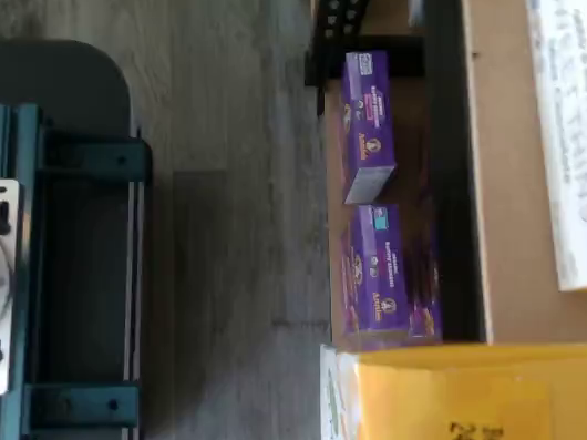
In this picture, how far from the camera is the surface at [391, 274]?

73.4 cm.

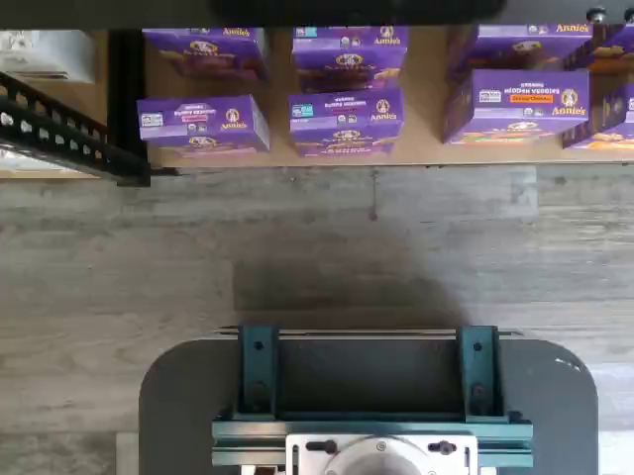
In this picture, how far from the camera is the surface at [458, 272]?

99.7 cm.

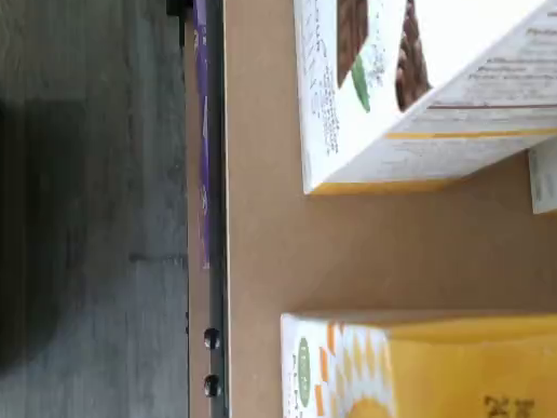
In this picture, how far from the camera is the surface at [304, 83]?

24.0 cm.

